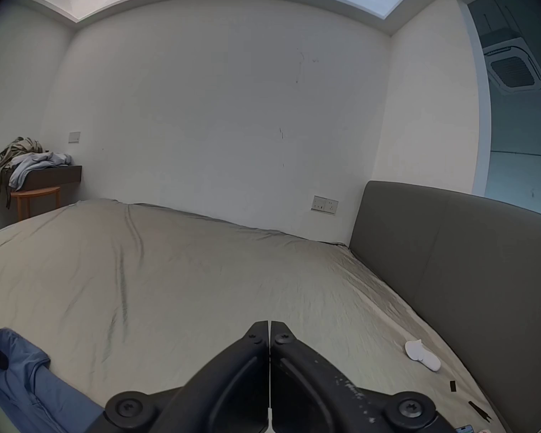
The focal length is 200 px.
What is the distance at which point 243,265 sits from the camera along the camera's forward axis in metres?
0.782

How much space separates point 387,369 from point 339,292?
0.377m

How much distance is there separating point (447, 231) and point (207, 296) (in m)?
0.835

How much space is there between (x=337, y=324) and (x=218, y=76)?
1526 millimetres

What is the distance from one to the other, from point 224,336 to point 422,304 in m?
0.705

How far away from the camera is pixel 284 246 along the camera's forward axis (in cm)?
111.1

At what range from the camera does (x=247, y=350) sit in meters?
0.073

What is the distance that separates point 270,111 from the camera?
121.5cm

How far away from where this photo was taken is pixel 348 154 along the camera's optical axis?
1282mm

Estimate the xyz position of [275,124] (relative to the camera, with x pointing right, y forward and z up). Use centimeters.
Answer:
(3.1, 123.3, 59.8)

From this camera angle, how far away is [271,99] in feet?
3.929

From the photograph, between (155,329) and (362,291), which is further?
(362,291)

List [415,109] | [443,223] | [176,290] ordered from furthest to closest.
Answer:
[415,109], [443,223], [176,290]

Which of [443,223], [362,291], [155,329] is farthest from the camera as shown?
[362,291]

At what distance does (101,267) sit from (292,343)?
0.707m

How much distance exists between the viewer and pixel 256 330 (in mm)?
93

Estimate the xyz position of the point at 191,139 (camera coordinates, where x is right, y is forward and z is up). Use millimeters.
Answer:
(-523, 1232, 518)

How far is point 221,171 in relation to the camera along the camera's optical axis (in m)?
1.284

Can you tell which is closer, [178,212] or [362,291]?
[362,291]

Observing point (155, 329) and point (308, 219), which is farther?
point (308, 219)

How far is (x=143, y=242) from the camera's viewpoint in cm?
75.2

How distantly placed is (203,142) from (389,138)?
1.220 meters

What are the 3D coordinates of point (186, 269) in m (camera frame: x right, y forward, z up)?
(-0.291, 0.646, -0.179)
